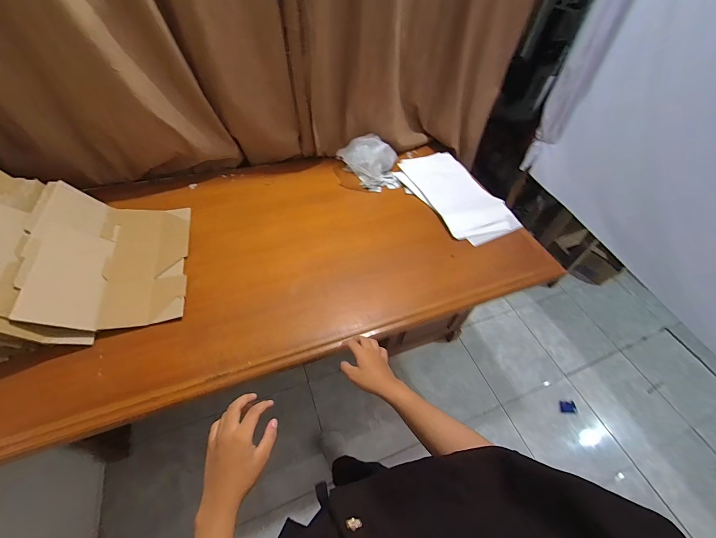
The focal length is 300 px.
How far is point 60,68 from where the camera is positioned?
0.702m

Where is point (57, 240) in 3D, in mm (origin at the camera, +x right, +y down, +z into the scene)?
(-717, -68, 722)

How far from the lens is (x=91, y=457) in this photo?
3.534ft

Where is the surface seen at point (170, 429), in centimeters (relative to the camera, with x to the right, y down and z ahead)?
(-78.7, 67.6, 127.4)

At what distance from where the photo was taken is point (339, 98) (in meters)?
1.003

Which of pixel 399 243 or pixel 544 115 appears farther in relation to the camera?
pixel 544 115

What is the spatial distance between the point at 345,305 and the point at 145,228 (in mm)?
619

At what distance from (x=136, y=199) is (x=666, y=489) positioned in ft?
6.869

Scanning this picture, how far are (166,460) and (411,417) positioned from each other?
1.265 meters

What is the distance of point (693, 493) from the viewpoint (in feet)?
3.550

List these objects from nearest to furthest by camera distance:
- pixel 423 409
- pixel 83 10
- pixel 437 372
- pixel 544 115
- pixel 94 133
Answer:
pixel 423 409, pixel 83 10, pixel 94 133, pixel 544 115, pixel 437 372

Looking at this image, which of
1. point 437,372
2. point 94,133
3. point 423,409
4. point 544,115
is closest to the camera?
point 423,409

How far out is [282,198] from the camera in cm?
105.2

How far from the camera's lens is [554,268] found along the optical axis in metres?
0.868

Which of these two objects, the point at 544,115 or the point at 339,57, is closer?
the point at 339,57

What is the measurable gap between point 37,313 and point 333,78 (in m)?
0.962

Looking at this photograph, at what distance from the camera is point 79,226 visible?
0.783 m

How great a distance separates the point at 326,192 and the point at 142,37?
23.89 inches

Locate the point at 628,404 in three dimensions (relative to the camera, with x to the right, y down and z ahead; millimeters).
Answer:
(1135, 570, 1273)

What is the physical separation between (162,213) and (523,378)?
5.217 ft

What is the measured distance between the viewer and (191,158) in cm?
95.9

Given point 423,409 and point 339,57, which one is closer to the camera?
point 423,409

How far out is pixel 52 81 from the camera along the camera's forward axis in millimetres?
722
